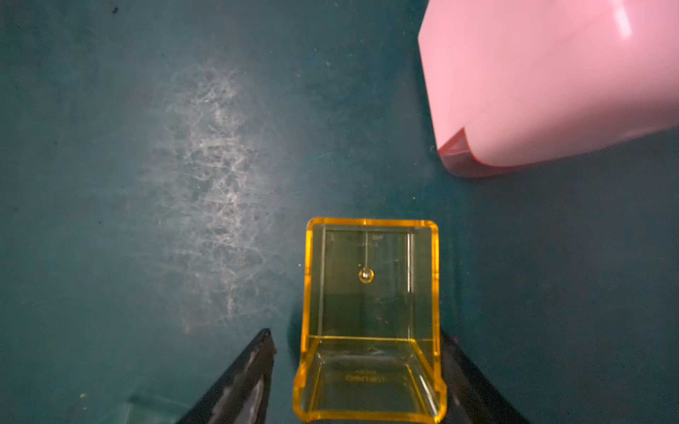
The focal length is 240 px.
(1) Still short of the yellow tray located at [371, 286] after the jaws advance 50 mm straight ahead? Write 1 for yes and 0 for no.
Solution: 0
(2) Work out how far left or right the yellow tray located at [371, 286] is from the claw.
Solution: Best guess: 11 mm right.
(3) How big a vertical shift, in the gripper's own frame, aims the gripper at the yellow tray located at [371, 286]?
Solution: It's 10 mm up.
